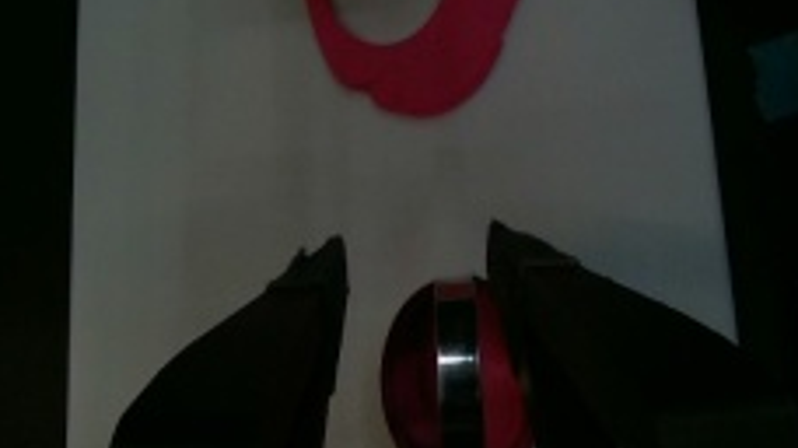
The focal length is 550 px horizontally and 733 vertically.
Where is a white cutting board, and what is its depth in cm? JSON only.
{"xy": [215, 138], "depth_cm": 24.1}
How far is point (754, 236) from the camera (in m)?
0.211
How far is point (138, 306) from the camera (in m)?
0.235
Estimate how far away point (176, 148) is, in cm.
24.2
